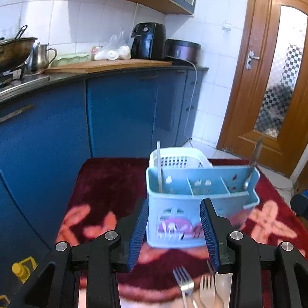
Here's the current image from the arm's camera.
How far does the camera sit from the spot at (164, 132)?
Its depth is about 122.3 cm.

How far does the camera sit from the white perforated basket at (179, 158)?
Its depth is about 42.0 cm.

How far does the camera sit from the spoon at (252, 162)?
Its depth is about 26.3 cm.

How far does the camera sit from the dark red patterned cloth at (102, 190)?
Its depth is about 39.8 cm.

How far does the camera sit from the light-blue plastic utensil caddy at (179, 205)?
Its depth is about 22.2 cm.

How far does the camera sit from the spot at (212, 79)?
Its depth is about 143.4 cm.

